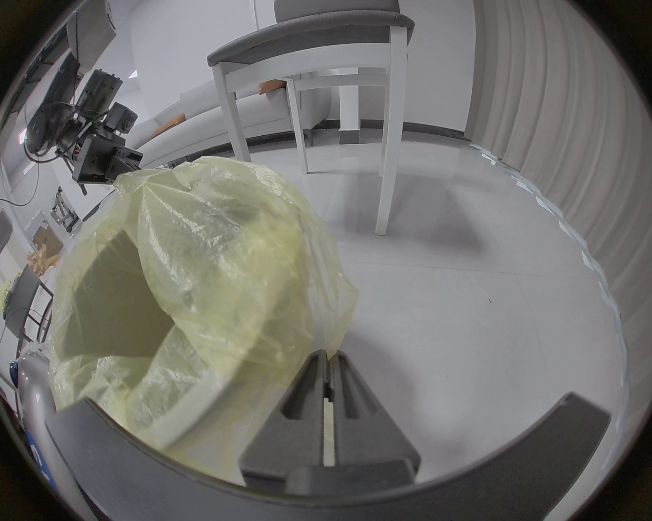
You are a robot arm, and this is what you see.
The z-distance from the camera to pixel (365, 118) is 146.4 centimetres.
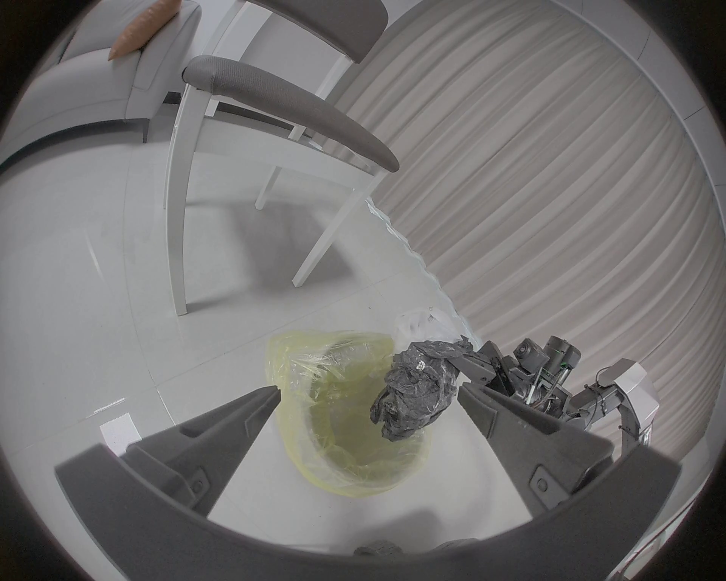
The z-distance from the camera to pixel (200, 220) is 47.9 centimetres.
